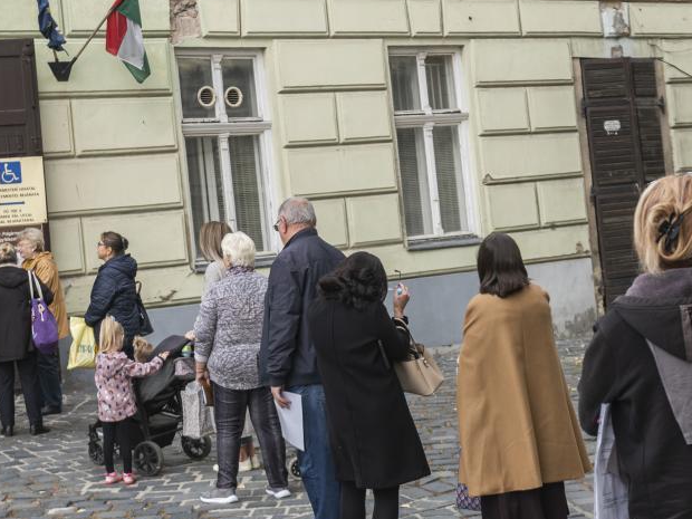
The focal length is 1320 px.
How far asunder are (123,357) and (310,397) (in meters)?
2.54

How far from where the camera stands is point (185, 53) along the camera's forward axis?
44.0 ft

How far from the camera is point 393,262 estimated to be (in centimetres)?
1428

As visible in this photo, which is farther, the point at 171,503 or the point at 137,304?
the point at 137,304

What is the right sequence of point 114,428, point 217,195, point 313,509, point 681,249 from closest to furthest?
point 681,249, point 313,509, point 114,428, point 217,195

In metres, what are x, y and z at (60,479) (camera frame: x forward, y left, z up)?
(9.05, 1.91, -1.48)

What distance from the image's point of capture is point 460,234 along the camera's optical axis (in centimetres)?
1498

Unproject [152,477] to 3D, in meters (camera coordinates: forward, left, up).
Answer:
(9.07, 1.31, -1.47)

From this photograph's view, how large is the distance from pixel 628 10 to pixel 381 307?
36.4 ft

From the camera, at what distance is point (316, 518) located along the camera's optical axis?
21.8 feet

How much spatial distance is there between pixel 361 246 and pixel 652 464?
10604mm

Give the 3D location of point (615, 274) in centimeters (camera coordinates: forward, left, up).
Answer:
(1568, -324, -17)

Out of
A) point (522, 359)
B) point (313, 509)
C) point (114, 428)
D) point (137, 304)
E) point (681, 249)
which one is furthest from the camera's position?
point (137, 304)

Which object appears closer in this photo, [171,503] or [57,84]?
[171,503]

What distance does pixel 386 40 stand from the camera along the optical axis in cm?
1440

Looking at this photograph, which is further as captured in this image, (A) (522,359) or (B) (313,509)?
(B) (313,509)

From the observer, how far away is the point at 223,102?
13.7 m

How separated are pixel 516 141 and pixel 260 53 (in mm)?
3228

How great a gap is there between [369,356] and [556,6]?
34.1 feet

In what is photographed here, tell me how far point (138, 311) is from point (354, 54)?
4595mm

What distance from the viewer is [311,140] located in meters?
13.9

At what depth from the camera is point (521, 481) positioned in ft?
19.0

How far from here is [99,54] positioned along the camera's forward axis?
1285cm
